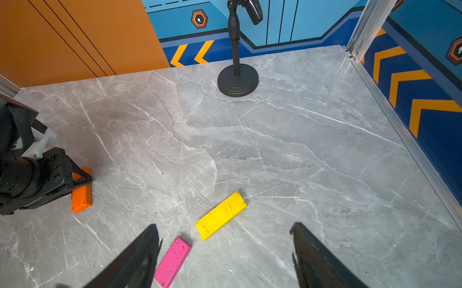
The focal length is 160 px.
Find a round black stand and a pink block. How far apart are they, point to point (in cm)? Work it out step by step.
Round black stand: pixel (234, 86), depth ≈ 43.1 cm
Pink block: pixel (170, 264), depth ≈ 25.5 cm
Gap in the image plane ≈ 33.6 cm
Depth gap = 43.1 − 25.5 = 17.6 cm
Total distance = √(gap in the image plane² + depth gap²) = √(33.6² + 17.6²) = 37.9 cm
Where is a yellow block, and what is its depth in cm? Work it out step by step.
Pixel: (233, 205)
Edges: (199, 232), (242, 198)
Span in the image = √((242 − 199)² + (232 − 198)²) = 55 px
True span ≈ 9.0 cm
Distance = focal length × true span ÷ span in the image = 160 × 9.0 ÷ 55 = 26.2 cm
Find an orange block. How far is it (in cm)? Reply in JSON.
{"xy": [80, 193], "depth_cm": 33.5}
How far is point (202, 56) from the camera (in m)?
0.531
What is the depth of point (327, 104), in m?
0.381
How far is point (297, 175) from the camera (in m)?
0.309
